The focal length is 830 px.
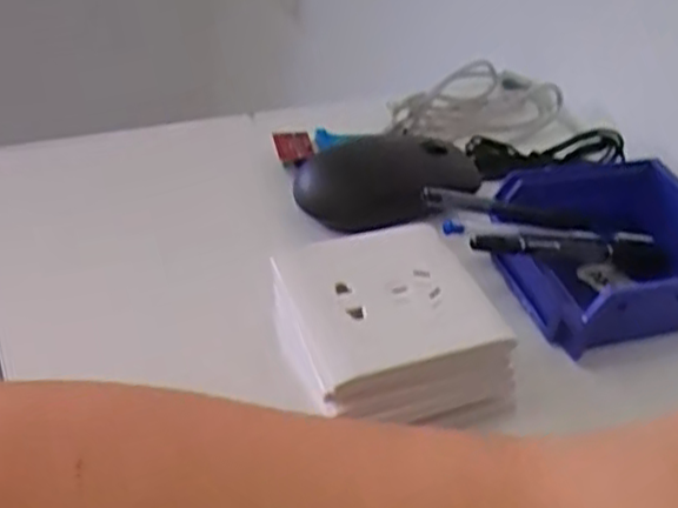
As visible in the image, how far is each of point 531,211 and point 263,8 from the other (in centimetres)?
34.2

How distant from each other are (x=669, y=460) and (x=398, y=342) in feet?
0.453

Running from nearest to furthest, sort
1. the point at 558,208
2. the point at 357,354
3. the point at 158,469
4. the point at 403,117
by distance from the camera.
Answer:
the point at 158,469 → the point at 357,354 → the point at 558,208 → the point at 403,117

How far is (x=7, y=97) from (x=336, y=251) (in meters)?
0.249

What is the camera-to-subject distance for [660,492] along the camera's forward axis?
226mm

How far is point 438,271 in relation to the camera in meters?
0.383

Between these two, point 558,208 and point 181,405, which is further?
point 558,208

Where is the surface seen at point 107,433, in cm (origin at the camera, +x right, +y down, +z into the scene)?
(-7.3, 5.7, 26.6)

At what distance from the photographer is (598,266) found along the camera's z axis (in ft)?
1.500

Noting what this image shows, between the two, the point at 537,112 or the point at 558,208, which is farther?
the point at 537,112

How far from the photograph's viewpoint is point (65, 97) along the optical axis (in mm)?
486

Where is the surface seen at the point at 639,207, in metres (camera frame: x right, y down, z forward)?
(0.169, -0.026, 0.464)

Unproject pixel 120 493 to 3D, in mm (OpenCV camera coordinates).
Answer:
(-66, 72, 254)

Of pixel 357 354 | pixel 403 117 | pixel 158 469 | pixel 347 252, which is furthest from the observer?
pixel 403 117

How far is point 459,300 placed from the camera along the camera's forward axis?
1.209ft

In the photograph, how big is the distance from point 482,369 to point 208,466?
14.2 centimetres

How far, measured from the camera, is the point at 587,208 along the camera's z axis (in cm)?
45.6

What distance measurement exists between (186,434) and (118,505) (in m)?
0.029

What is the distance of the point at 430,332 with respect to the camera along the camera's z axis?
35.2cm

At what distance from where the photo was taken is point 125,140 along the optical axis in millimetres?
549

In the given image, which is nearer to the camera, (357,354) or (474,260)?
(357,354)

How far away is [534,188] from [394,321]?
135 millimetres

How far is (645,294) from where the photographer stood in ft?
1.269
